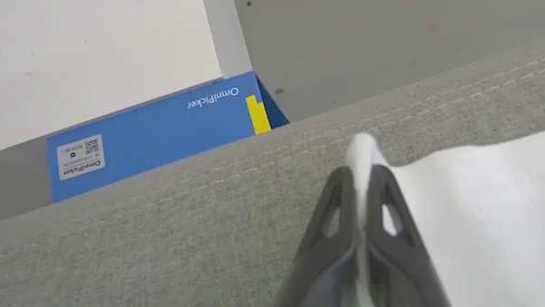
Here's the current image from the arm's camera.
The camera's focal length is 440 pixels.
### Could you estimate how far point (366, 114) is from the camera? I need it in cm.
15.3 cm

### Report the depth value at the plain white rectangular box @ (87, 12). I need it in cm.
44.1 cm

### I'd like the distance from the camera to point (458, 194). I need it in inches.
5.0 in

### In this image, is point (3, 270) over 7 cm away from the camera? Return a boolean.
True

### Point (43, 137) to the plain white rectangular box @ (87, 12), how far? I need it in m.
0.123 m

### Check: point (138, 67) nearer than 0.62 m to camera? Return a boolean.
True

